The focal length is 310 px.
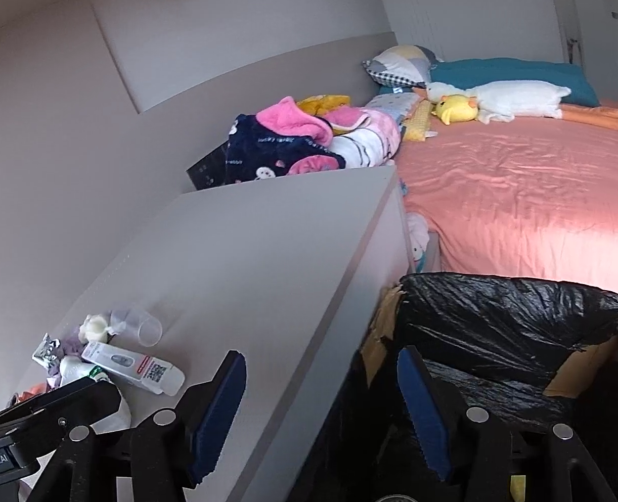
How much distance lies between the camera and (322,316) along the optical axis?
0.247 metres

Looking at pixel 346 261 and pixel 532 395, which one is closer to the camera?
pixel 346 261

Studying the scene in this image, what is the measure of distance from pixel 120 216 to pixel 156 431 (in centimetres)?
60.5

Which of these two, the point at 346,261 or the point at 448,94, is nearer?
the point at 346,261

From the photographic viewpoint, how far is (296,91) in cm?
104.3

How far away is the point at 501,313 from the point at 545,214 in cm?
52.5

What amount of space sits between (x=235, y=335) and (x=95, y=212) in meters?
0.449

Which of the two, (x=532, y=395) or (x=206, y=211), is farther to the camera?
(x=206, y=211)

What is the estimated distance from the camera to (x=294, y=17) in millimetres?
1003

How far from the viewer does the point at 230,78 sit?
0.771 m

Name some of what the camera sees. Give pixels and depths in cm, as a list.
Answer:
- black-lined bin (499, 342): 33.3 cm
- pink bed (549, 200): 65.5 cm

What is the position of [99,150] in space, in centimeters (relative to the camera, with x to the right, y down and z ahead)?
(-41.2, -20.6, 49.1)

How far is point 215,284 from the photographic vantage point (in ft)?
1.093

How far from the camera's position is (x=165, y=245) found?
477mm

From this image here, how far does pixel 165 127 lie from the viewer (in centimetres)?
62.0

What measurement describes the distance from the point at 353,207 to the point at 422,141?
38.16 inches

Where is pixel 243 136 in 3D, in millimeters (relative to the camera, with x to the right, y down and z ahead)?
(-155, -269, 683)

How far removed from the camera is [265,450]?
0.177 m
